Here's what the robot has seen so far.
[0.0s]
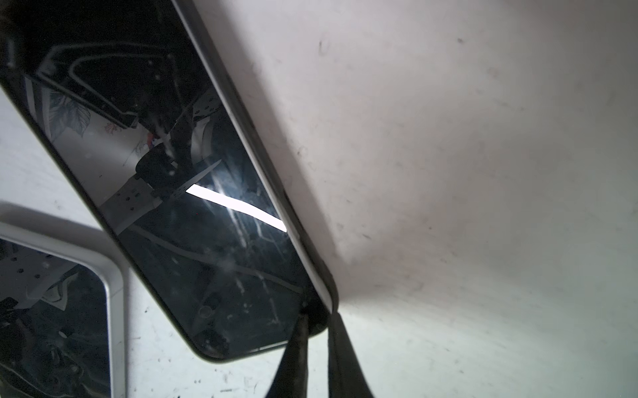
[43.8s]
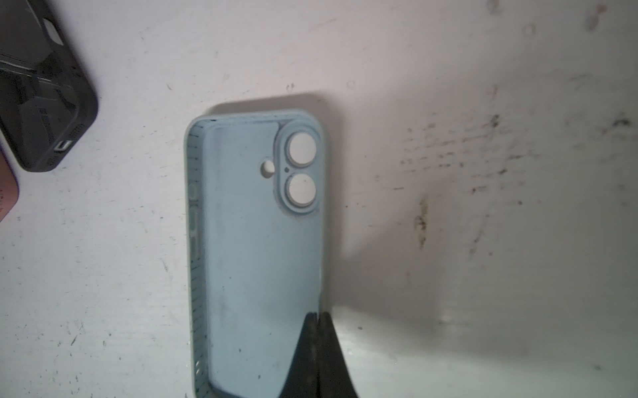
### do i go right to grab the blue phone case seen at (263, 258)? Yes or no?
No

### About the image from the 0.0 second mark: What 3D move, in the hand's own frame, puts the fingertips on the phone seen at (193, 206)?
Roughly 4.1 centimeters to the left, 5.0 centimeters up and 0.5 centimeters forward.

